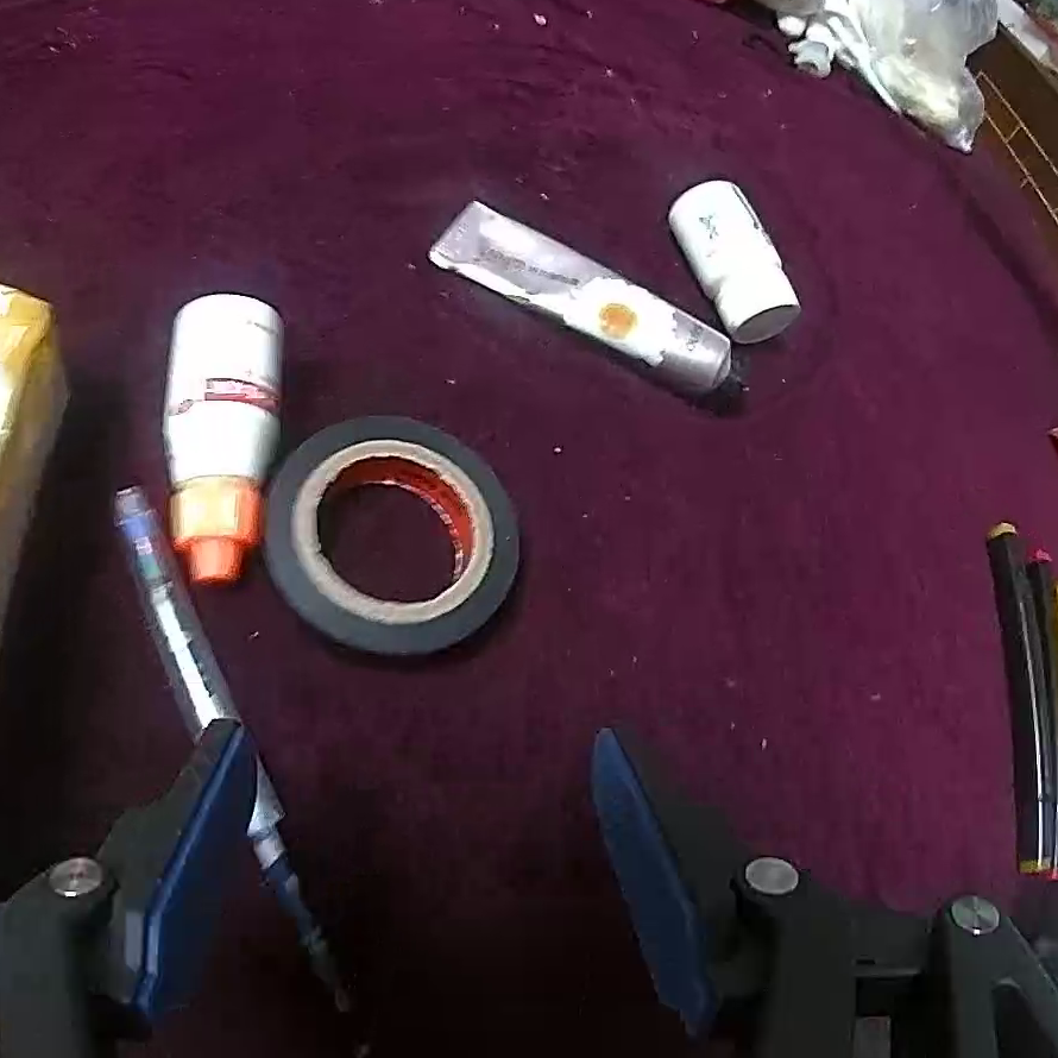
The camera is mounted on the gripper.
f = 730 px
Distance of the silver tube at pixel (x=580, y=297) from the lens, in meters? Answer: About 0.22 m.
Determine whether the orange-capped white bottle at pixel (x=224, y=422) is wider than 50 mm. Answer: no
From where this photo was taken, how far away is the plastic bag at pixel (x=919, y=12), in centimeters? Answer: 35 cm or so.
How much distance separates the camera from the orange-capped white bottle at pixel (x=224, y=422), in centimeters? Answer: Estimated at 16 cm.
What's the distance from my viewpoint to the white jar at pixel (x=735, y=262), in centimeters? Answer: I'd say 23 cm.
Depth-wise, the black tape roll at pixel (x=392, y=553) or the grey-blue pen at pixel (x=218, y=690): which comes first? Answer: The grey-blue pen, by the look of it.
